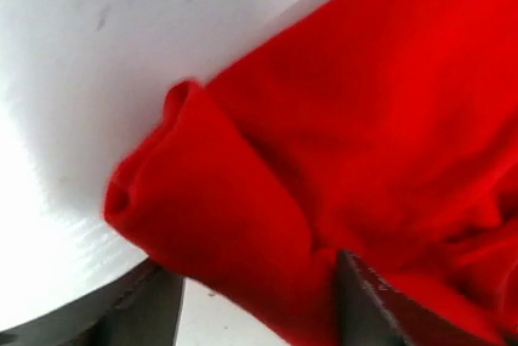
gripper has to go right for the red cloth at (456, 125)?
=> yep
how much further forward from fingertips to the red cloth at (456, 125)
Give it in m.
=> 0.055
